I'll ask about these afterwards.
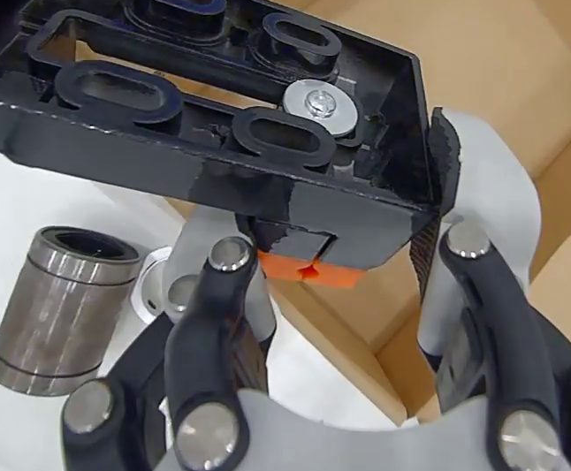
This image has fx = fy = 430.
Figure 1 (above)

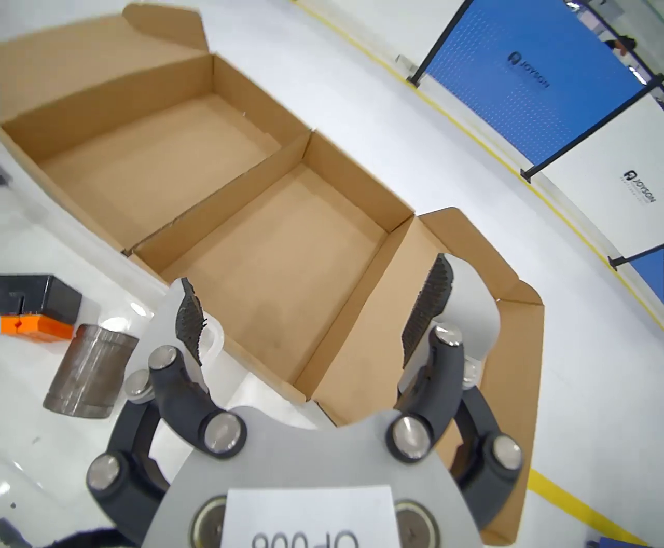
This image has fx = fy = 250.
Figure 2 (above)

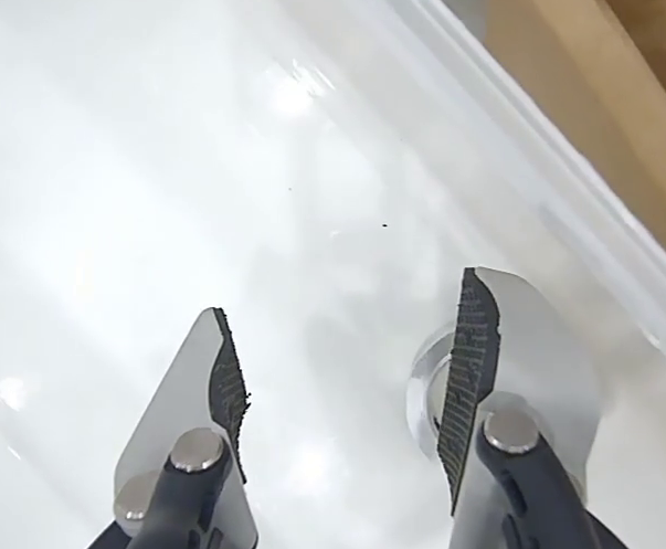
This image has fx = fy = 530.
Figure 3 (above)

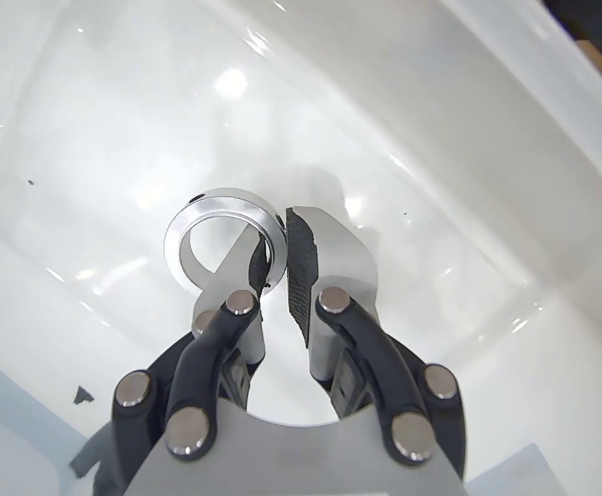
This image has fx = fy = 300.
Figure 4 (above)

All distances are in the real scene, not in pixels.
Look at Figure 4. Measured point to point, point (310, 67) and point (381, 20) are 3.3 centimetres apart.
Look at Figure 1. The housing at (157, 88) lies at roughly 9.2 centimetres from the camera.
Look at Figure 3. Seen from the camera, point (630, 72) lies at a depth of 7.9 centimetres.
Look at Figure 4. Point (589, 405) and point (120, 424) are 24.2 centimetres apart.
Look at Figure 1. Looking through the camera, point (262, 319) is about 9.8 centimetres away.
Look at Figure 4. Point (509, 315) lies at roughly 15.0 centimetres from the camera.
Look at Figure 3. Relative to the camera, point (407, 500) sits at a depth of 17.0 centimetres.
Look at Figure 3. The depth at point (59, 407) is 19.8 centimetres.
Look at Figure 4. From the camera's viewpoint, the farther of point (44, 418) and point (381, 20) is point (44, 418).
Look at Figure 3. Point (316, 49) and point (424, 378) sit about 10.3 centimetres from each other.
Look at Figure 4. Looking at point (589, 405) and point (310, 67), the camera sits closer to point (310, 67).
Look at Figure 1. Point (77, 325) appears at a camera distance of 23.6 centimetres.
